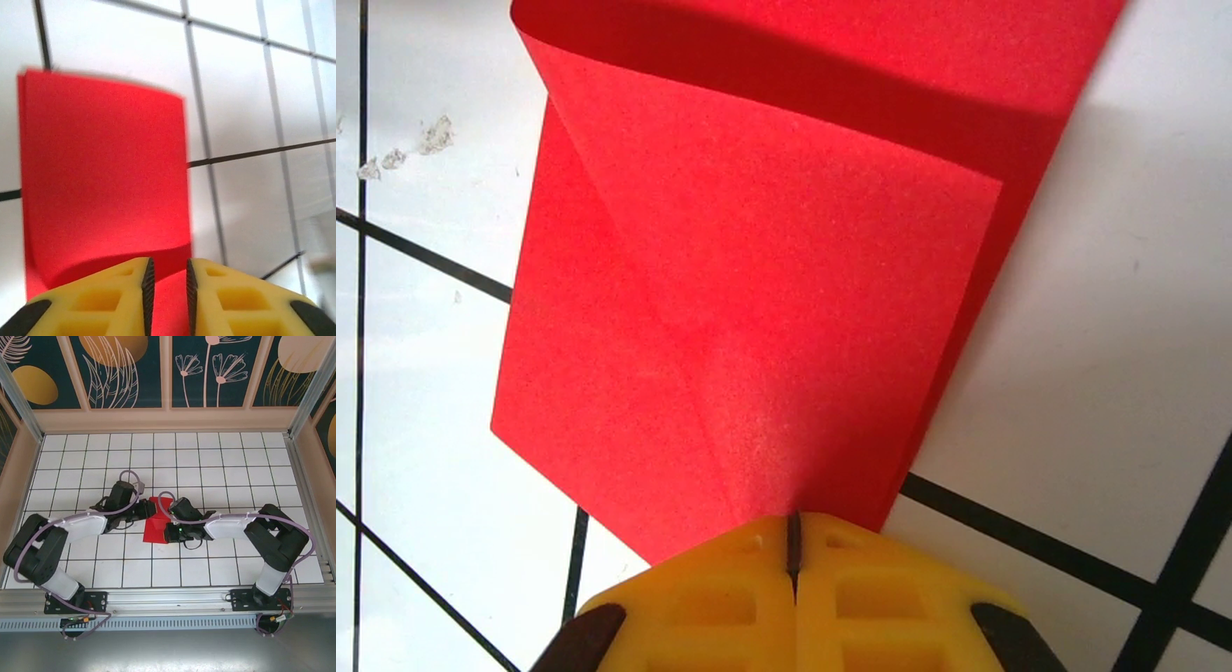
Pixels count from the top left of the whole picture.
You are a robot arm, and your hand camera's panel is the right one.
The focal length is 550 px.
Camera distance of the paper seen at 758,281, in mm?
Around 89 millimetres.
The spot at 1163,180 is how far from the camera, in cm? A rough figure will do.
Roughly 6 centimetres.
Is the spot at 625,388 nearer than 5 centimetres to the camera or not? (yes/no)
no
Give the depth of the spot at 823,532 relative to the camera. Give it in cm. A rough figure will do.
I'd estimate 8 centimetres.
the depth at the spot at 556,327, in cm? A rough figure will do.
Maybe 12 centimetres.
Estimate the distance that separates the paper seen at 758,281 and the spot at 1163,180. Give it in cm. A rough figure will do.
Roughly 6 centimetres.
